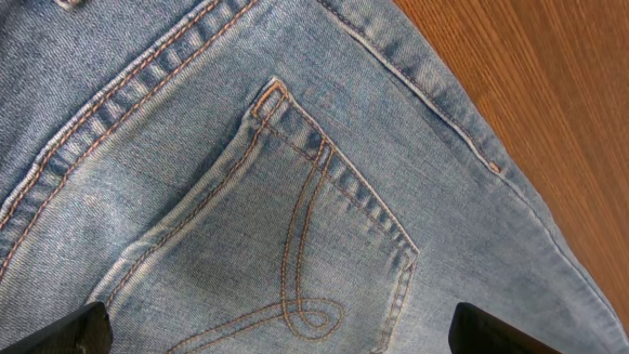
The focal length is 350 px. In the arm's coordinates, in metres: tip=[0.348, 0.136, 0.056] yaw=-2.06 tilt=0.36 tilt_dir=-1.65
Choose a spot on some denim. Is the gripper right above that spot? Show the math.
Denim: at (228, 168)
Spot straight below the gripper: (241, 245)
Offset right in the image ≈ -0.004 m
Offset up in the image ≈ 0.032 m
Image right, in the arm's axes = (cos(yaw), sin(yaw)) = (cos(-2.06), sin(-2.06)) = (-0.470, -0.883)
Image up, in the arm's axes = (-sin(yaw), cos(yaw)) = (0.883, -0.470)
Move = offset right · image right + offset up · image up = -0.004 · (-0.470, -0.883) + 0.032 · (0.883, -0.470) = (0.030, -0.012) m
Target = tip + move = (0.348, 0.136) + (0.030, -0.012) = (0.378, 0.124) m
Length of the move = √(0.030² + (-0.012)²) = 0.032 m
Lined up (within 0.02 m)? 0.032 ≥ 0.02, so no
